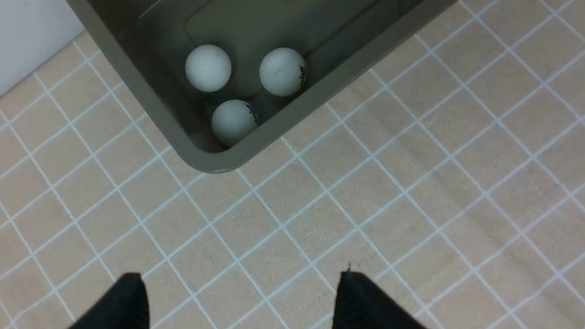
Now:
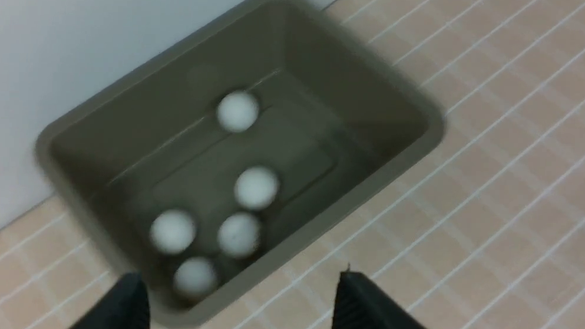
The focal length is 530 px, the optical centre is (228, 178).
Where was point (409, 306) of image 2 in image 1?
[465, 143]
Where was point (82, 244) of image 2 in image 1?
[114, 87]
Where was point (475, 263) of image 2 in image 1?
[545, 94]
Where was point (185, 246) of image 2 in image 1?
[221, 85]
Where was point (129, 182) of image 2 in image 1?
[159, 18]
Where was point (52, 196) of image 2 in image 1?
[82, 33]
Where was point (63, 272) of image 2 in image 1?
[98, 117]
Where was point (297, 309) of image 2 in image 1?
[343, 149]
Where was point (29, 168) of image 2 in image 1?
[49, 4]
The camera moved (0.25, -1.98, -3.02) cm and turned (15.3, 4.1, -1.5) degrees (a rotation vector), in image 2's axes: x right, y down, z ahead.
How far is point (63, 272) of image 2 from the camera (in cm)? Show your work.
Match in image 1: (98, 117)
Lens distortion: small
With the camera's turn undone = (98, 117) rotated by (-15.3, -4.1, 1.5) degrees = (56, 256)
Shift in y = 256 - 272 = -16 px
Pixels from centre = 256 - 178 = 78 px
Depth = (focal length × move down - pixels from centre × move ahead) / shift = (530 × (-1.98) - 78 × (-3.02)) / (-16) = (-1049.4 - (-235.56)) / (-16) = -813.84 / (-16) = 50.9 cm
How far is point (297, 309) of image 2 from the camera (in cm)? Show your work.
Match in image 1: (343, 149)
Lens distortion: small
With the camera's turn undone = (343, 149) rotated by (-15.3, -4.1, 1.5) degrees = (305, 294)
Shift in y = 294 - 309 = -15 px
Pixels from centre = 294 - 178 = 116 px
Depth = (focal length × move down - pixels from centre × move ahead) / shift = (530 × (-1.98) - 116 × (-3.02)) / (-15) = (-1049.4 - (-350.32)) / (-15) = -699.08 / (-15) = 46.6 cm
